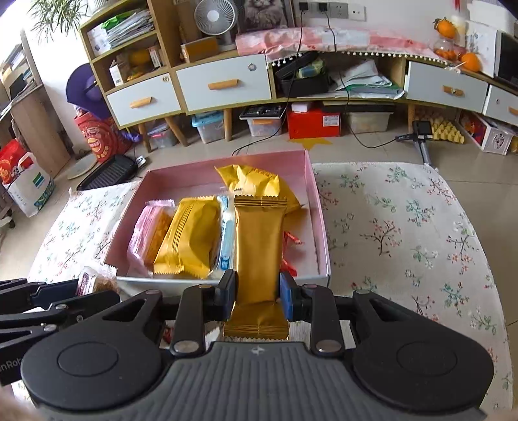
**If this photo were printed and then turned round through a full circle, which side would the floral cloth at x=401, y=237 be on, right or left?**
right

**Scanning sideways across the image, starting from which edge, right or left, would the floral cloth at x=401, y=237 turn up later?**
left

